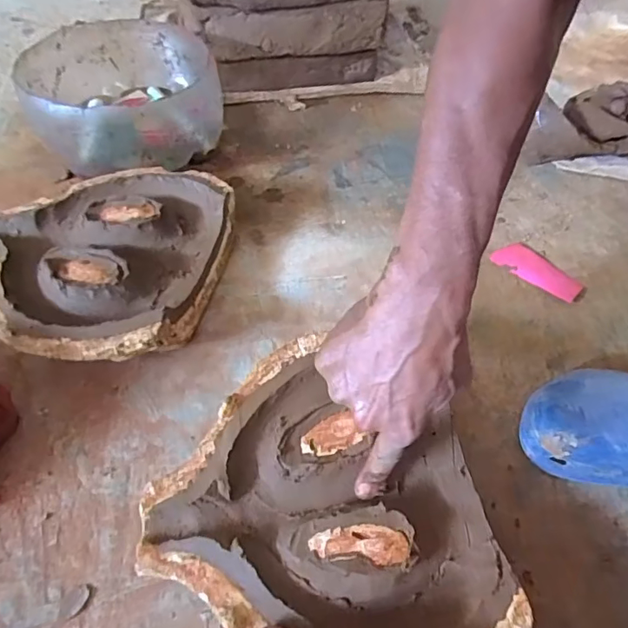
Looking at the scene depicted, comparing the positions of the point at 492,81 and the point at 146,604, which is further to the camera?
the point at 146,604

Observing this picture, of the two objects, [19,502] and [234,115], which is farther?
[234,115]

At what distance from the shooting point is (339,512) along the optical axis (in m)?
0.373

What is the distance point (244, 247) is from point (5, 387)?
28.7cm

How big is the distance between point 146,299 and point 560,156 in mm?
610

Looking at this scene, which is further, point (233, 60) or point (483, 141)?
point (233, 60)

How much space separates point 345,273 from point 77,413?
0.317 meters

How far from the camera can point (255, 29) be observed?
2.451ft

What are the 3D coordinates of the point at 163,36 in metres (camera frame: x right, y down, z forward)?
(-0.206, -0.385, 0.731)

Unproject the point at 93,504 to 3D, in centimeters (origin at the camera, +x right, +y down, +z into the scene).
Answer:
(-18.7, 16.3, 43.9)

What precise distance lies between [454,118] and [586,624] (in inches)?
15.11

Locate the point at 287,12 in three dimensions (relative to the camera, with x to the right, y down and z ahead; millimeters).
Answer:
(-36, -425, 732)

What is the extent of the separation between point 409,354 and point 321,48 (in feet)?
2.111

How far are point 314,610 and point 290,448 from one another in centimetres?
11.5

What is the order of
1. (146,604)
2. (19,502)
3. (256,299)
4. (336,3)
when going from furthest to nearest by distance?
1. (336,3)
2. (256,299)
3. (19,502)
4. (146,604)

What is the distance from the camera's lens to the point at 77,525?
1.404 feet

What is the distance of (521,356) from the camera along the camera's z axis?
522 millimetres

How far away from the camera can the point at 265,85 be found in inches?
32.42

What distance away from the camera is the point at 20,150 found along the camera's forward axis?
2.464ft

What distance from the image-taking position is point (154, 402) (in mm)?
498

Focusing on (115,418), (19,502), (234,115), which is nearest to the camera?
(19,502)

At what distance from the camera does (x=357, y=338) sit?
0.325 m

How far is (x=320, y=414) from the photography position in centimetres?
41.7
